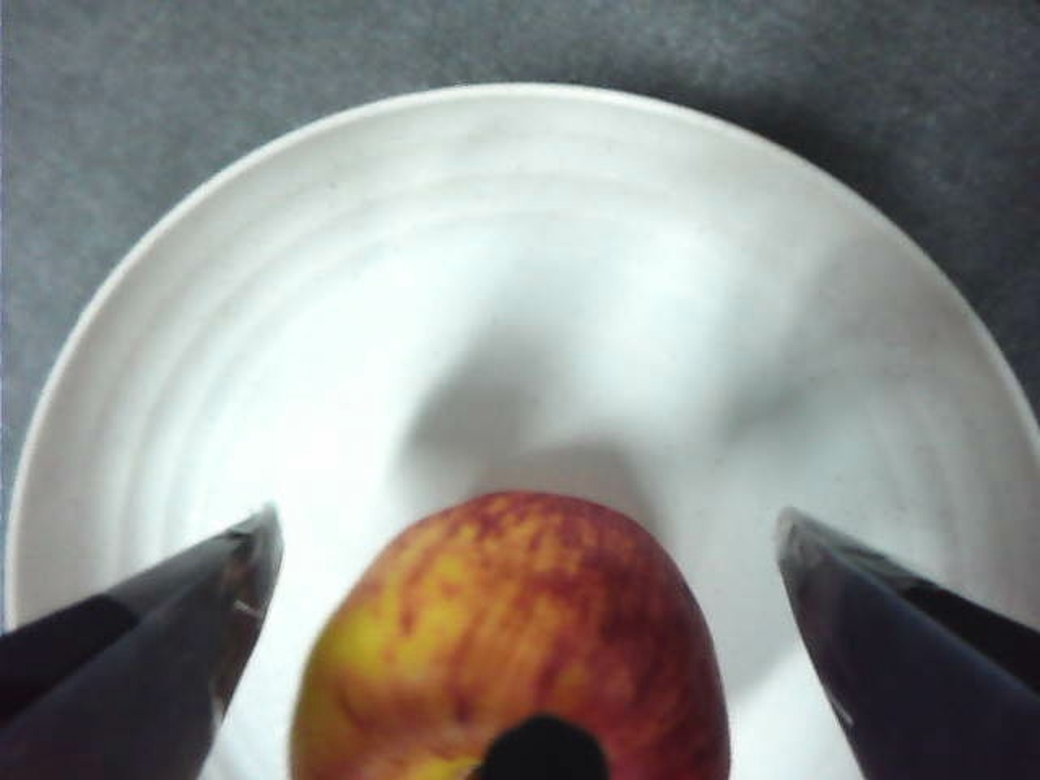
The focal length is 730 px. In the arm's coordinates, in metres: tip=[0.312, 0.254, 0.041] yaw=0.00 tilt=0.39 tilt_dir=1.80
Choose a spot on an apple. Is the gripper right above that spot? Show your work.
Apple: at (517, 642)
Where the gripper would land: (532, 529)
Gap right in the image ≈ 0.002 m
Gap up in the image ≈ -0.008 m
Image right, in the arm's axes = (cos(yaw), sin(yaw)) = (cos(0.00), sin(0.00)) = (1.000, 0.000)
Image up, in the arm's axes = (-sin(yaw), cos(yaw)) = (0.000, 1.000)
Move = gap right * image right + gap up * image up = 0.002 * (1.000, 0.000) + (-0.008) * (0.000, 1.000) = (0.002, -0.008) m
New position = tip + move = (0.312, 0.254) + (0.002, -0.008) = (0.314, 0.246) m
Distance to move = sqrt(0.002^2 + (-0.008)^2) = 0.008 m
Lined up (within 0.02 m)? 0.008 < 0.02, so yes
